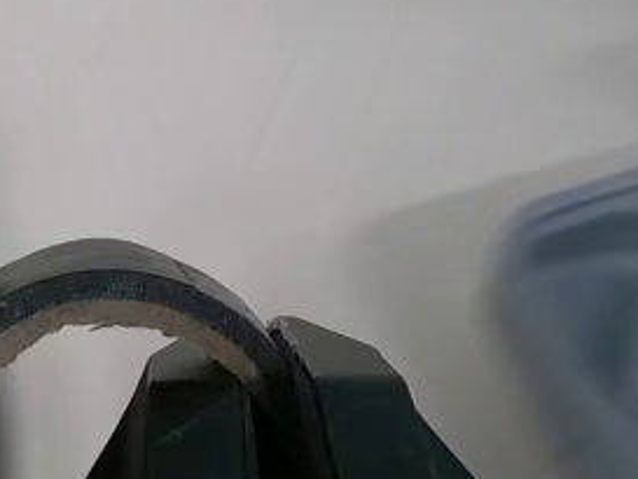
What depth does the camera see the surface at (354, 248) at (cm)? 18.4
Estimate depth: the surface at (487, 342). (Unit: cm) 17.7
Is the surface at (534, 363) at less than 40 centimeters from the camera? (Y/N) Y
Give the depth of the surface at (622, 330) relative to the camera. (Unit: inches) 6.9
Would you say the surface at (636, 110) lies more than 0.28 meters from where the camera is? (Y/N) N
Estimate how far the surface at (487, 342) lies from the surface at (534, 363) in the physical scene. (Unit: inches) 0.6
